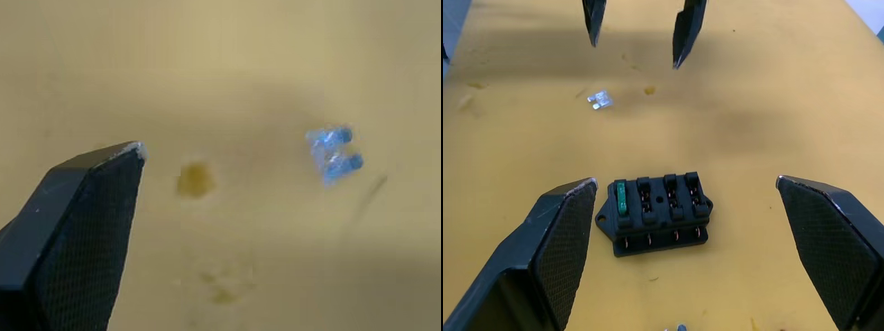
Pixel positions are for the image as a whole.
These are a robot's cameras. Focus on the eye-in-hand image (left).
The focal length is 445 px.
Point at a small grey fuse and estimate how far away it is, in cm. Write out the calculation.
Location: (333, 156)
Edge pixels: (326, 130), (344, 176)
Span in pixels = √((344 − 326)² + (176 − 130)²) = 49 px
Actual span ≈ 1.6 cm
Distance from the camera = focal length × actual span ÷ span in pixels = 445 × 1.6 ÷ 49 = 14.5 cm
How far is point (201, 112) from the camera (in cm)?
13.0
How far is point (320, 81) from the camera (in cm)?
14.7
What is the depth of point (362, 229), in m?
0.14
